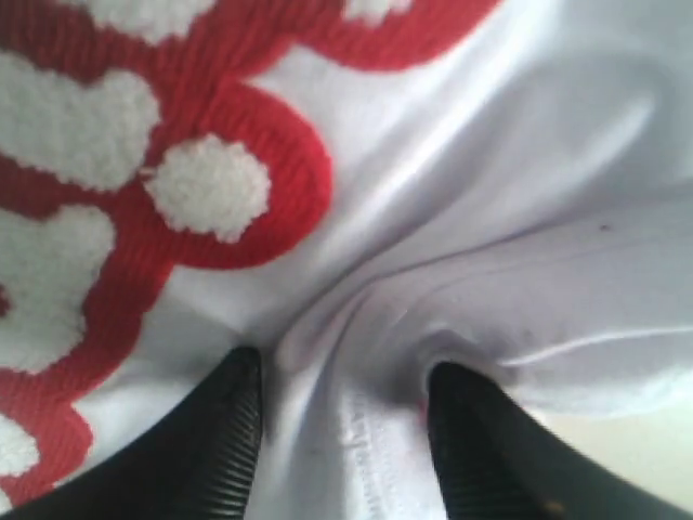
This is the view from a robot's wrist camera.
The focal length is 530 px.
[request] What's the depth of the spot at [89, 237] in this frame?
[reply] 0.098 m
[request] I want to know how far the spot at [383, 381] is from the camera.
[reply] 0.115 m
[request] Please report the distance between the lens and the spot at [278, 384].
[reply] 0.118 m
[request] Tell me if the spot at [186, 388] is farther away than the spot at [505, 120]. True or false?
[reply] true
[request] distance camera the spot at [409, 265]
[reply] 0.110 m
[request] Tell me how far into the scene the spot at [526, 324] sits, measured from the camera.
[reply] 0.106 m
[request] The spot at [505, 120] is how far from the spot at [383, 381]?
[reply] 0.059 m
